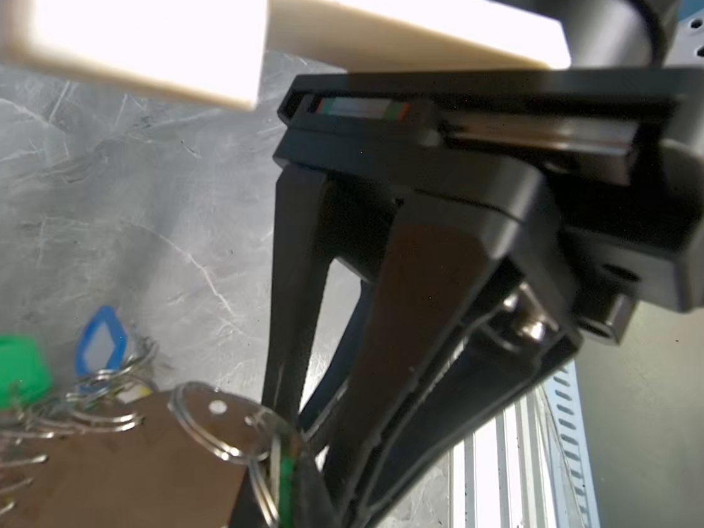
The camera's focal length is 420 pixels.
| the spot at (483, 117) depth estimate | 8.8 centimeters |
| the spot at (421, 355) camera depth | 8.6 centimeters |
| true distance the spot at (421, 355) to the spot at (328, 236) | 3.8 centimeters |
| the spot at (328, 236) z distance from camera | 11.0 centimeters |
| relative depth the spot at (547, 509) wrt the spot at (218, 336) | 8.7 centimeters |
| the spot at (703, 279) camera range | 9.2 centimeters |
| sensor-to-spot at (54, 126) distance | 24.8 centimeters |
